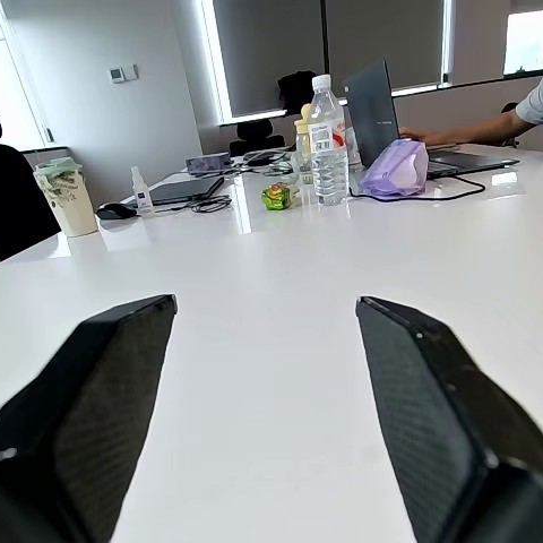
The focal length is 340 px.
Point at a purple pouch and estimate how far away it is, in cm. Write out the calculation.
Position in the image: (397, 170)
Opposite edges: (369, 168), (427, 168)
Size in pixels = 427 − 369 = 58 px
Real size ≈ 10.8 cm
Depth = focal length × real size ÷ size in pixels = 340 × 10.8 ÷ 58 = 63.3 cm
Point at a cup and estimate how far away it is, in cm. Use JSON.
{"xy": [66, 195], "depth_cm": 69.3}
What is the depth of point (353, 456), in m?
0.19
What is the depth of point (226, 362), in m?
0.28
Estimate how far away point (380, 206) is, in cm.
63.0
